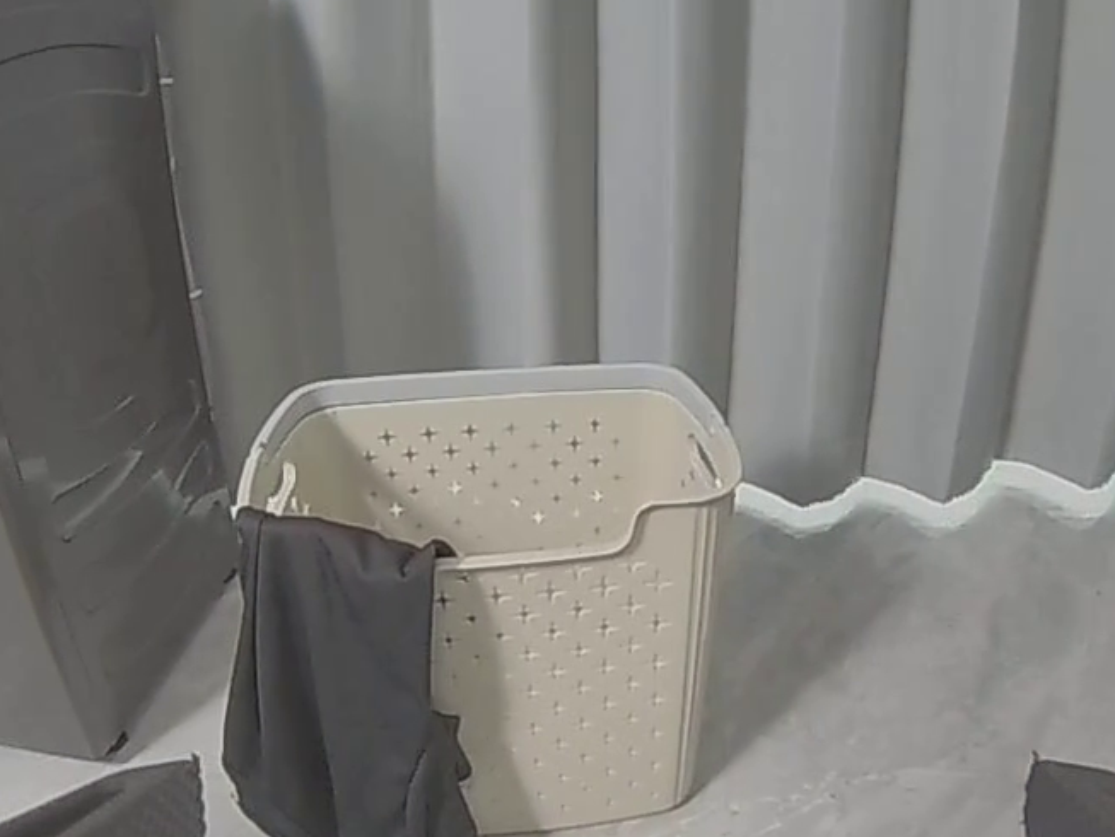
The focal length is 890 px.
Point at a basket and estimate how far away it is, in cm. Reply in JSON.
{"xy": [576, 485], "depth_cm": 88.3}
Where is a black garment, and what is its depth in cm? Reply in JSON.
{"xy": [347, 759], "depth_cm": 60.7}
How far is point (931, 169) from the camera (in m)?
1.09
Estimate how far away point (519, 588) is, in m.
0.64
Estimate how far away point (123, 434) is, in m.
0.85
